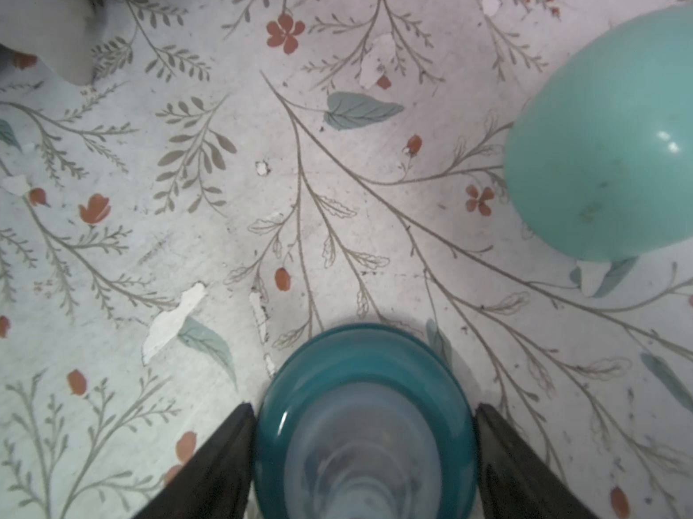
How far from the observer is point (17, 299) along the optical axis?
11.9 centimetres

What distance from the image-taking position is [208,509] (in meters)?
0.07

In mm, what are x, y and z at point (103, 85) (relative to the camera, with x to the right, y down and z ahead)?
(-106, -71, 135)

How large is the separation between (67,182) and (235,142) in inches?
2.72

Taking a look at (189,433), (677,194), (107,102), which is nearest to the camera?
(677,194)

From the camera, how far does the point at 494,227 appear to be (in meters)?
0.11

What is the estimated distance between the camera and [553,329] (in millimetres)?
100

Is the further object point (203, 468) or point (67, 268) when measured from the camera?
point (67, 268)

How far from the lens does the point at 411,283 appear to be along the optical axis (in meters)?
0.11

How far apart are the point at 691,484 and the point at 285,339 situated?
13.8cm

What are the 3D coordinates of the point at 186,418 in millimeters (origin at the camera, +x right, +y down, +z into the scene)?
(-54, 50, 105)

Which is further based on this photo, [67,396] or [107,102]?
[107,102]

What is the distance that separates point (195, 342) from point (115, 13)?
0.15m

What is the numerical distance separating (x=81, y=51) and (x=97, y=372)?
12.3cm

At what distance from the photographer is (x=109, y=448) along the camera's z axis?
0.11m

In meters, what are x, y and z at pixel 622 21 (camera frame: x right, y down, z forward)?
(0.122, -0.098, 0.121)

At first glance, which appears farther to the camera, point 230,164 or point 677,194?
point 230,164

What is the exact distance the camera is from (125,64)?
0.14 metres

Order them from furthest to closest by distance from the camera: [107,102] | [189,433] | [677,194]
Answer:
1. [107,102]
2. [189,433]
3. [677,194]

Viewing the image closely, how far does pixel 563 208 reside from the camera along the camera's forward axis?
9.0 cm

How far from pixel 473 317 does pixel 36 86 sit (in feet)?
0.67

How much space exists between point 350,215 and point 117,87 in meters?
0.12

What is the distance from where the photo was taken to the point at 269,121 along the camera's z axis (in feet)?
0.41
